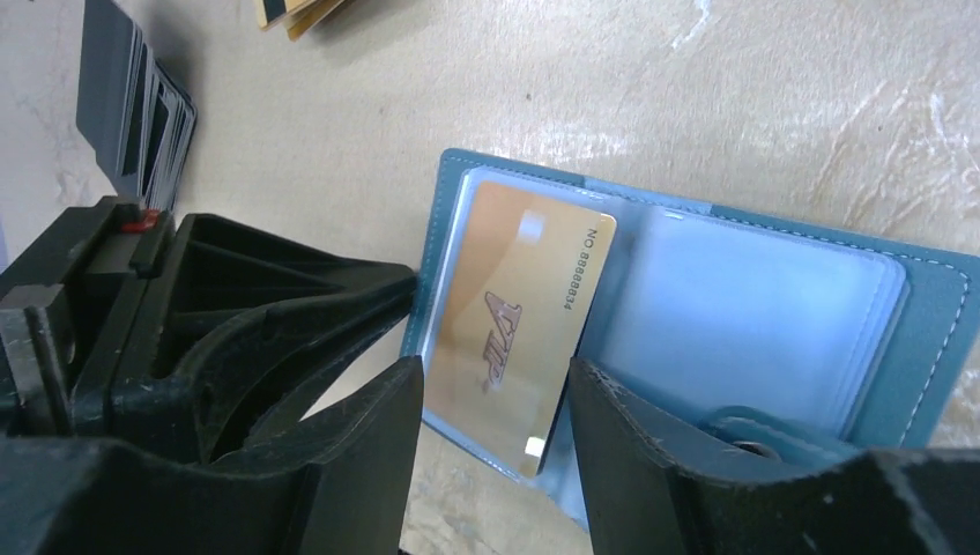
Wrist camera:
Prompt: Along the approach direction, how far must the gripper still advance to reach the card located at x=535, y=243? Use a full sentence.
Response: Along the tool axis, the card located at x=535, y=243 sits beyond the tool tip by 0.036 m.

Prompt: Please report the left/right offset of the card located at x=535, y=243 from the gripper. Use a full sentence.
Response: The lateral offset of the card located at x=535, y=243 from the gripper fingertips is 0.013 m to the right.

